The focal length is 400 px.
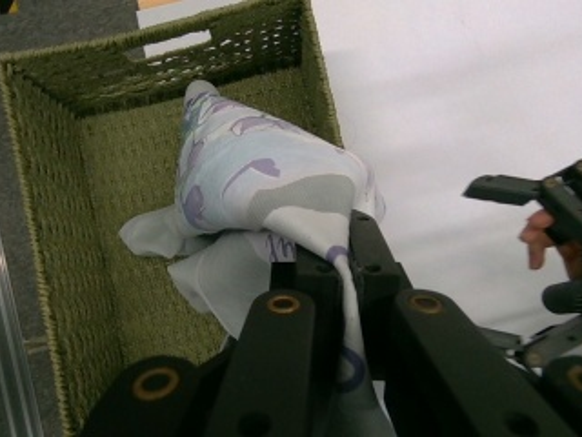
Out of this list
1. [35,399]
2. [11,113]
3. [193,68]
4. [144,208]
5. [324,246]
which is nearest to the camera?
[324,246]

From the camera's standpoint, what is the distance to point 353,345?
81 mm

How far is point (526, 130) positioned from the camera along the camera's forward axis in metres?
0.43

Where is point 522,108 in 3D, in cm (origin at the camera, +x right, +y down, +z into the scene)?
(25.6, -12.1, 43.2)

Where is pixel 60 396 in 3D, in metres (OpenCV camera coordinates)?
(-0.174, 0.134, 0.294)

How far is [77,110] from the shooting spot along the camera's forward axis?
41.0 cm

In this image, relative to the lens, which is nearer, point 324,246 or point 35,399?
point 324,246

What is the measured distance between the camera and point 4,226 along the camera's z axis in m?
1.08

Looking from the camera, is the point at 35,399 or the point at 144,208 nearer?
the point at 144,208

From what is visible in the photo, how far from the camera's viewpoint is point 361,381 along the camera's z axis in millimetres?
80

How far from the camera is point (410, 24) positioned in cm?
43.4

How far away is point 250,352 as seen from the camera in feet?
0.20

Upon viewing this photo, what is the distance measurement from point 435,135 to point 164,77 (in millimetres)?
290

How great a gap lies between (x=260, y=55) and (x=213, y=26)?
7.7cm

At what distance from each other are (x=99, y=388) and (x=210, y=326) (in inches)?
4.44

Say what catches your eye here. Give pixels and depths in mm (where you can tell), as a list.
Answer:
- shirt [270, 182]
- basket [71, 182]: 379 mm

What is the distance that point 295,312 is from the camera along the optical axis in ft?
0.23

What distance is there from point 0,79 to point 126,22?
915 mm
